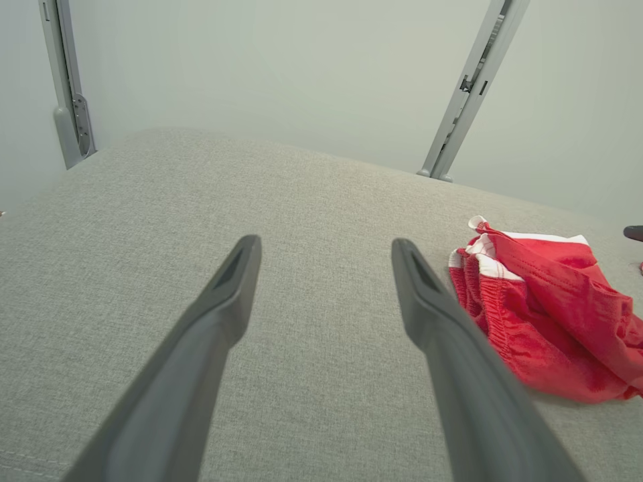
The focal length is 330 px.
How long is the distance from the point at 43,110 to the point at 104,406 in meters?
0.787

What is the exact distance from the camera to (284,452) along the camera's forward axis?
0.210 meters

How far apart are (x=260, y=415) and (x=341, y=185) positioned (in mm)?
307

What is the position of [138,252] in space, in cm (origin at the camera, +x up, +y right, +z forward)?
(-1.0, -16.2, 28.7)

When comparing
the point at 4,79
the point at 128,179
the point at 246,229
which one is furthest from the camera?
the point at 4,79

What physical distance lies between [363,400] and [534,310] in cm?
15.9

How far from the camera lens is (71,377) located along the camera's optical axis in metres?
0.207

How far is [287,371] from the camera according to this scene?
239 millimetres

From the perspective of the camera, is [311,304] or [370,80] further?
[370,80]

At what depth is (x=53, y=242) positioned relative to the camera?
280 millimetres

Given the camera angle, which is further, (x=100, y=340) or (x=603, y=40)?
(x=603, y=40)

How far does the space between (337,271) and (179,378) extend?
0.843 feet

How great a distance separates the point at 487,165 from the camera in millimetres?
914

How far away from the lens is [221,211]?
35.0 centimetres

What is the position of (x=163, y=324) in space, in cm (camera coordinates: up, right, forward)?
(-6.3, -11.8, 24.3)

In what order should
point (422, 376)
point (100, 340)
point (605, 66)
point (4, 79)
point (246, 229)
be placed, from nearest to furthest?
1. point (100, 340)
2. point (422, 376)
3. point (246, 229)
4. point (4, 79)
5. point (605, 66)

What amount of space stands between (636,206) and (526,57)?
0.603 metres

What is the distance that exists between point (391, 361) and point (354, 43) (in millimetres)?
755

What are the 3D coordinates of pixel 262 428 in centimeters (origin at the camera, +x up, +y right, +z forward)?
(-12.3, -3.8, 21.5)

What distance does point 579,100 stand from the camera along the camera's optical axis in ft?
2.609

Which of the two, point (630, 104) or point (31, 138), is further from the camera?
point (630, 104)

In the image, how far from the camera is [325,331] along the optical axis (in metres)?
0.267

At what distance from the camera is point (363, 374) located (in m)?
0.249
